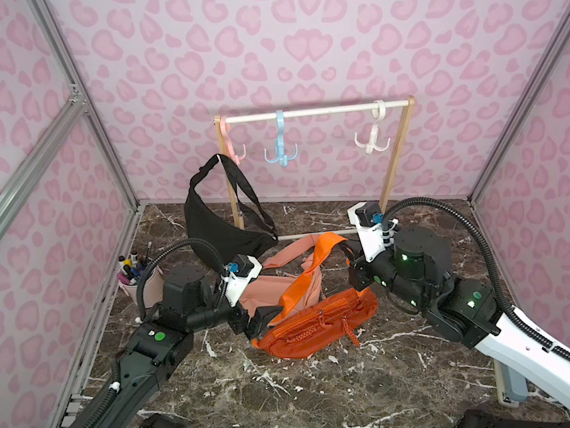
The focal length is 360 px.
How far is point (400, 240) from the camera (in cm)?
49.9
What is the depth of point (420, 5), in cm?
82.5
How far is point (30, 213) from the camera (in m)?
0.805
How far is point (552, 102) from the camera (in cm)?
91.6
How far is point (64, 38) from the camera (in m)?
0.859
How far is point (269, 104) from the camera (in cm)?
100.3
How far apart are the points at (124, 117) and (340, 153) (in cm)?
64.8
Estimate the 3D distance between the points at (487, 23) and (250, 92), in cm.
60.1
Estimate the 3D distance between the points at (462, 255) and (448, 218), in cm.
15.3
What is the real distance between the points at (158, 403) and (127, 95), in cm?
79.3
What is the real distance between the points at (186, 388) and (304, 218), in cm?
61.0
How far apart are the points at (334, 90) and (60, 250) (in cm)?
82.4
